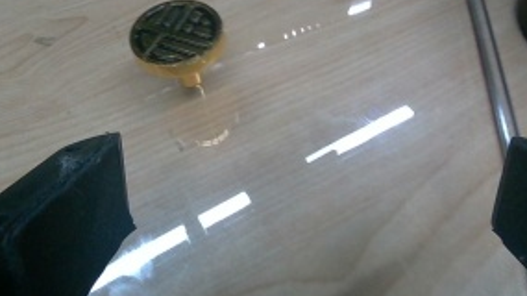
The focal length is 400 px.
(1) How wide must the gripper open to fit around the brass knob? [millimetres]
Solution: 33 millimetres
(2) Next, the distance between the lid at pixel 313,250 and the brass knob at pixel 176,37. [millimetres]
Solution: 86 millimetres
